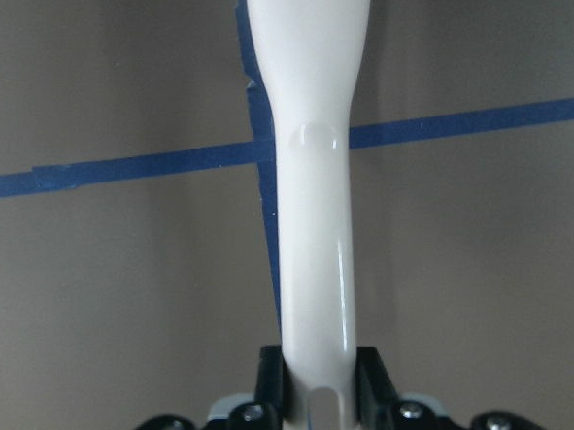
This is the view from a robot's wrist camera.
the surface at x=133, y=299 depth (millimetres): 220
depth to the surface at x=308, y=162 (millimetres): 141
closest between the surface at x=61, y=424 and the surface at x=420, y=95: surface at x=420, y=95
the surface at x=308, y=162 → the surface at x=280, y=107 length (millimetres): 23
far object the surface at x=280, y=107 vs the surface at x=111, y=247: surface at x=111, y=247
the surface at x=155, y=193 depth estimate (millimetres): 204
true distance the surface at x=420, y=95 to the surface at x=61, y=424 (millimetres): 247
